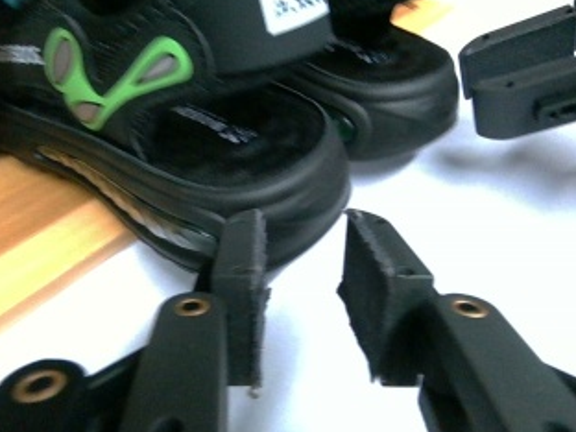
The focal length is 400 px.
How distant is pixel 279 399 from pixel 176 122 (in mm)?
93

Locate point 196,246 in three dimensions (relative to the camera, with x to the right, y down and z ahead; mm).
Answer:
(-27, 9, 119)

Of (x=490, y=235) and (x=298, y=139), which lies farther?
(x=490, y=235)

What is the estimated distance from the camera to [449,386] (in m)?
0.064

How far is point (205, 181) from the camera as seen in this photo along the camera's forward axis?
114 mm

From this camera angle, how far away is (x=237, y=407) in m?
0.119

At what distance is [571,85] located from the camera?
5.41 inches

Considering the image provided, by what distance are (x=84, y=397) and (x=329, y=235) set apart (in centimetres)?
12.0

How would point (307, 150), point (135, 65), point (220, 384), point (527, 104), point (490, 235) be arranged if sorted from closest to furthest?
point (220, 384)
point (135, 65)
point (307, 150)
point (527, 104)
point (490, 235)

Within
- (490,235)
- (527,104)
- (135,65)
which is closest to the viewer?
(135,65)

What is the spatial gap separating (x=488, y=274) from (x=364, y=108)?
3.25 inches

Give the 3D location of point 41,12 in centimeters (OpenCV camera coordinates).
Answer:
(-6.7, -5.6, 10.5)

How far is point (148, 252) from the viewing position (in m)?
0.147

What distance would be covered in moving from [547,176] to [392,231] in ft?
0.514

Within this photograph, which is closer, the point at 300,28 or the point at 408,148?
the point at 300,28

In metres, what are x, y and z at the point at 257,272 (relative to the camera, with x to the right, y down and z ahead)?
(-0.006, 0.010, 0.074)

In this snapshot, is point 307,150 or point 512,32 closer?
point 307,150

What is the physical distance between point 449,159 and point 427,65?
59mm

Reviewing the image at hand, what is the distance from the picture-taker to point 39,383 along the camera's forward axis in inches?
2.18

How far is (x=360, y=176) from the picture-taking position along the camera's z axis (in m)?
0.187

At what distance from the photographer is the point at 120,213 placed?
5.38 inches

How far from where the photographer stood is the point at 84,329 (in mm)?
126
